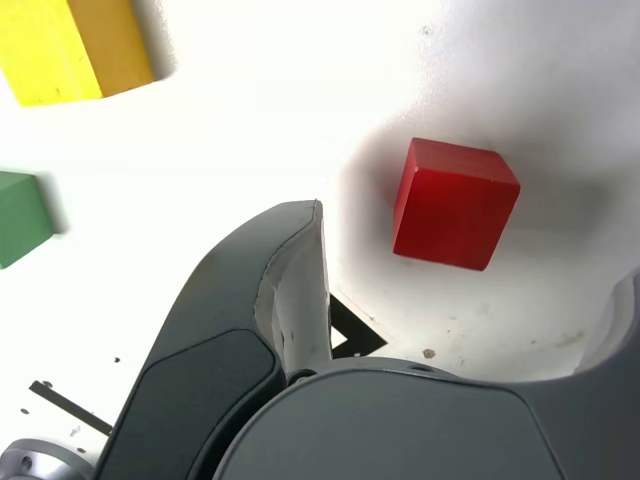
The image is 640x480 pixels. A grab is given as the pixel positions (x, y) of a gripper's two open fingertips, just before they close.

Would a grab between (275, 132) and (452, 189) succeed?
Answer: No

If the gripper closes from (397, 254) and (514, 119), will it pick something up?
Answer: Yes

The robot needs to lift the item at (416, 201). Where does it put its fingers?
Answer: [[412, 266], [483, 96]]

